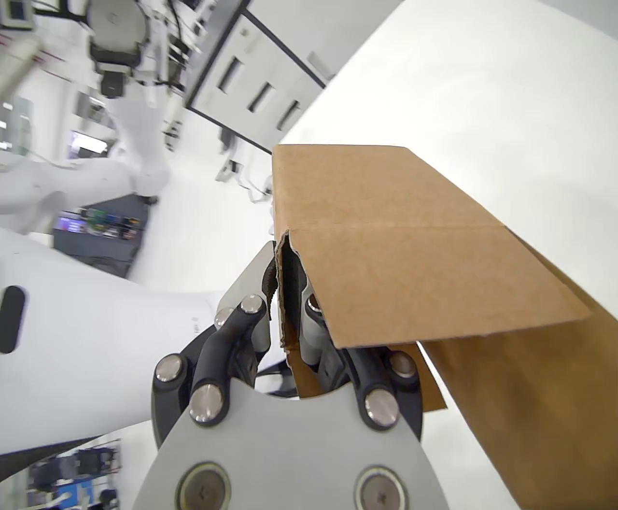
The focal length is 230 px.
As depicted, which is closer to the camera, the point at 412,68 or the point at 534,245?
the point at 534,245

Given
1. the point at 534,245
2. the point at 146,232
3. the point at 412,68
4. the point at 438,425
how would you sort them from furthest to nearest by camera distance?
the point at 146,232, the point at 412,68, the point at 438,425, the point at 534,245

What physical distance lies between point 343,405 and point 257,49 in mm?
946

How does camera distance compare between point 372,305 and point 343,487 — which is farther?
point 372,305

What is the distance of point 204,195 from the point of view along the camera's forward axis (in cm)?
268.5

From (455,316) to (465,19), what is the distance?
0.610 meters

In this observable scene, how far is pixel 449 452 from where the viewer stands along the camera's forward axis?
0.977 ft

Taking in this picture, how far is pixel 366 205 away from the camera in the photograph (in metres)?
0.098

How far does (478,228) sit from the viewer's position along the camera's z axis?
0.297 ft

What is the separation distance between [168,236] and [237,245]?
181.4 cm

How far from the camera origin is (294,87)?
828mm

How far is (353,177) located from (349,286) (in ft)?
0.219

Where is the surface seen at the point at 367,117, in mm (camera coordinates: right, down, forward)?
(154, -295, 507)

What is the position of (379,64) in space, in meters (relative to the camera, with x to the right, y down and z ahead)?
(0.187, -0.422, 0.506)

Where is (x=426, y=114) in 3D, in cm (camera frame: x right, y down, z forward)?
(23.8, -24.9, 41.2)

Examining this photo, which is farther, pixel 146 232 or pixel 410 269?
pixel 146 232

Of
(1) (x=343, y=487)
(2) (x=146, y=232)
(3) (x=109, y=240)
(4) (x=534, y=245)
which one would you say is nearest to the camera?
(1) (x=343, y=487)

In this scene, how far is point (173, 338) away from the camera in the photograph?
13.74 inches

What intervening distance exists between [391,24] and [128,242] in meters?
4.480

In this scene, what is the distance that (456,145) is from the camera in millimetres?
366

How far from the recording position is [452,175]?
366 mm

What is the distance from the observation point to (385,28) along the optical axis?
19.98 inches

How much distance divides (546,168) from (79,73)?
8.283 m
